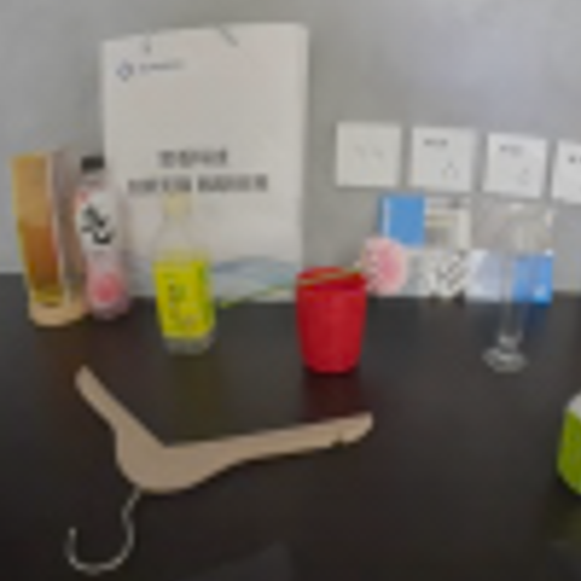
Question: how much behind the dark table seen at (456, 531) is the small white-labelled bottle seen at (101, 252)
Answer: 298 mm

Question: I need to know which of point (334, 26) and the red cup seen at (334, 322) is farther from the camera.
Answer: Point (334, 26)

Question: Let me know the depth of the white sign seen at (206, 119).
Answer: 583 mm

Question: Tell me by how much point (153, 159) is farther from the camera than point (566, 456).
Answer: 287 mm

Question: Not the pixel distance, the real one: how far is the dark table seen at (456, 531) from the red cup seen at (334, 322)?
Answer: 231 mm

